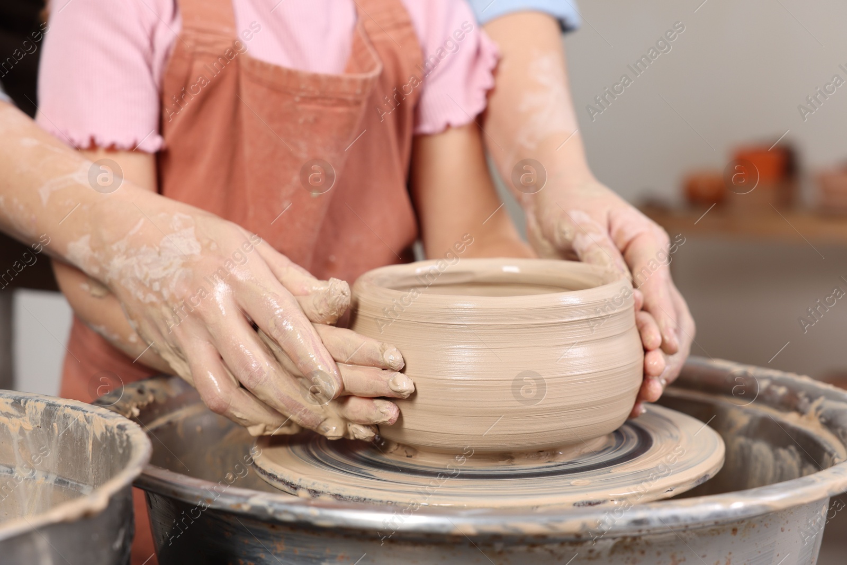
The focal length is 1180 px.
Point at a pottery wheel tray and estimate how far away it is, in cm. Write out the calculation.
Pixel: (502, 477)
Opposite edges: (262, 477), (722, 460)
Size in pixels = sqrt((722 - 262)^2 + (477 - 460)^2) = 460 px
Actual size ≈ 28.6 cm
Distance = focal length * actual size / size in pixels = 1180 * 28.6 / 460 = 73.4 cm
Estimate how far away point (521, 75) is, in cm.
100.1
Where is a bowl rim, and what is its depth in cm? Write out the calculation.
Pixel: (533, 301)
Opposite edges: (352, 288), (629, 283)
Size in pixels = sqrt((629 - 352)^2 + (288 - 283)^2) = 277 px
Actual size ≈ 17.4 cm
Distance = focal length * actual size / size in pixels = 1180 * 17.4 / 277 = 74.1 cm
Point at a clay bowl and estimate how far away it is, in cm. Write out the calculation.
Pixel: (504, 352)
Opposite edges: (351, 327), (641, 370)
Size in pixels = sqrt((641 - 351)^2 + (370 - 327)^2) = 293 px
Actual size ≈ 17.8 cm
Distance = focal length * actual size / size in pixels = 1180 * 17.8 / 293 = 71.7 cm
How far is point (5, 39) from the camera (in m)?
1.07
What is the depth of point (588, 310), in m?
0.72
